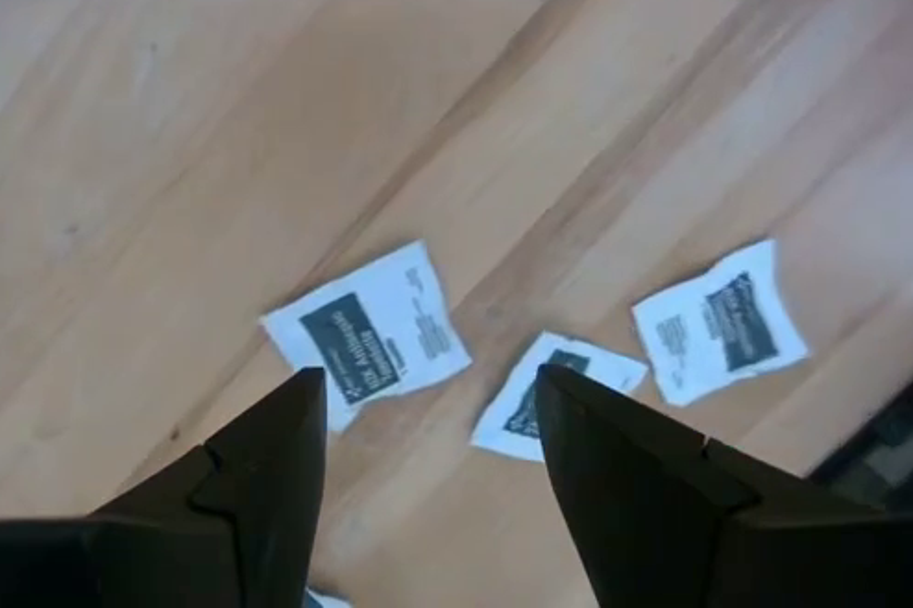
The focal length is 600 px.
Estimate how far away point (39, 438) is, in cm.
19.0
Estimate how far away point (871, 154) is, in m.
0.21
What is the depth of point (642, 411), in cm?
8.4
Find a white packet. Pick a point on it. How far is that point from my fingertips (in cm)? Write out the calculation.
Where the fingertips would meet: pixel (428, 385), depth ≈ 11.0 cm
White packet: pixel (719, 333), depth ≈ 22.0 cm
Forward = object depth - fingertip depth = 22.0 - 11.0 = 11.0 cm
Right of the fingertips ≈ 11.8 cm
Down from the fingertips ≈ 0.0 cm
Straight-line distance = √(forward² + right² + down²) = √(11.0² + 11.8² + 0.0²) = 16.1 cm
